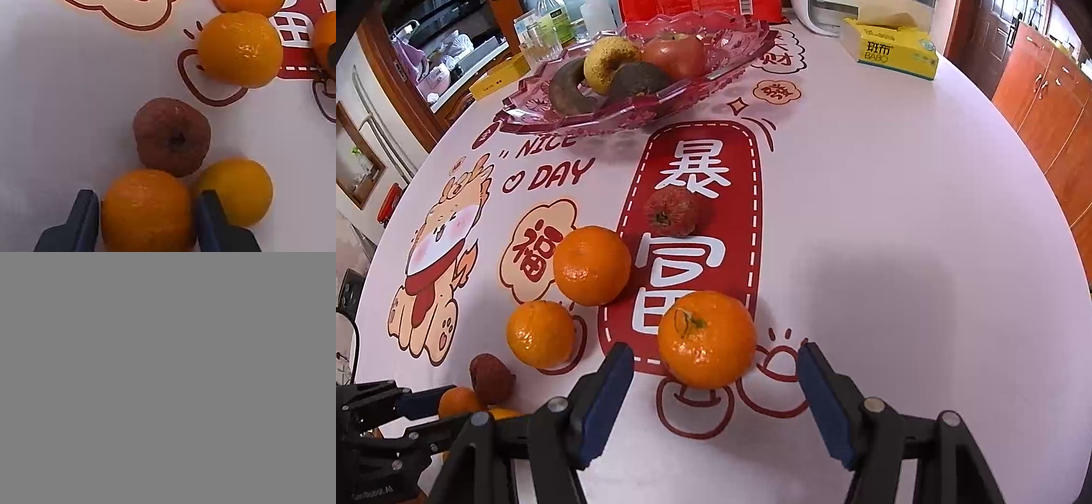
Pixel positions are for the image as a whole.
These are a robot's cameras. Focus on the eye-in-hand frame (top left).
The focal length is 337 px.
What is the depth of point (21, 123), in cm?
13.3
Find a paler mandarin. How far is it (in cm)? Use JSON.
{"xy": [240, 191], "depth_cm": 12.6}
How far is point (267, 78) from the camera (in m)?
0.147
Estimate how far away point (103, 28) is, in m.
0.157
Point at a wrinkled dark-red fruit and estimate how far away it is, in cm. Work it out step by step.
Pixel: (171, 137)
Opposite edges: (133, 124), (209, 147)
Apparent span = √((209 − 133)² + (147 − 124)²) = 79 px
Real span ≈ 3.1 cm
Depth = focal length × real span ÷ apparent span = 337 × 3.1 ÷ 79 = 13.2 cm
